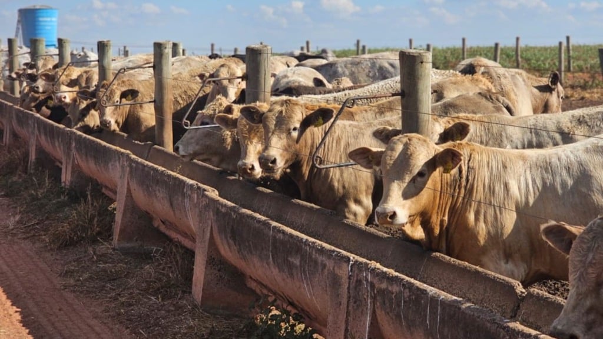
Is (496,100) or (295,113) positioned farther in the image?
(496,100)

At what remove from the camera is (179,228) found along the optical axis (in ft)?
23.5

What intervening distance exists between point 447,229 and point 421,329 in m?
1.81

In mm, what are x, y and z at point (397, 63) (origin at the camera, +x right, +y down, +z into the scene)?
(2171, -2411, 18062)

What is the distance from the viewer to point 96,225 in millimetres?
8609

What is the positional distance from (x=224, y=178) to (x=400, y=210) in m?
3.09

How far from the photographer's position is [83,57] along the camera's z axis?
2475 cm

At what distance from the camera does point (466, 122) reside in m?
6.29

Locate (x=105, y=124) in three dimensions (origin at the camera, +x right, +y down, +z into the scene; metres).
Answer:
(-2.82, -0.65, 11.45)

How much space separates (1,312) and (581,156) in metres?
4.77

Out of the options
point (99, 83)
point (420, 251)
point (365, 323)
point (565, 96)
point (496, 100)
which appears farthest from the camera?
point (565, 96)

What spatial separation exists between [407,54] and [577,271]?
2.45 metres

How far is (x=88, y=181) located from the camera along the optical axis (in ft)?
32.7

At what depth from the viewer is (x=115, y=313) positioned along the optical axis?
6488 mm

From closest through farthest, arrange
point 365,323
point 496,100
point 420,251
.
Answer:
point 365,323 → point 420,251 → point 496,100

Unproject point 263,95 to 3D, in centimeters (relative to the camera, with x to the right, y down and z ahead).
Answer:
(-39, -77, 820)

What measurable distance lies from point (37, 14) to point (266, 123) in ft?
108

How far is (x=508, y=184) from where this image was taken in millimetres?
5746

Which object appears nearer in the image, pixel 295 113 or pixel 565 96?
pixel 295 113

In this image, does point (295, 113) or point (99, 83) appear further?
point (99, 83)

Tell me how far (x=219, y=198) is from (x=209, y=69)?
24.8ft

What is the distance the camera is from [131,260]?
7754mm

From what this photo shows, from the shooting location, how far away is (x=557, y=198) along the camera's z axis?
5684mm
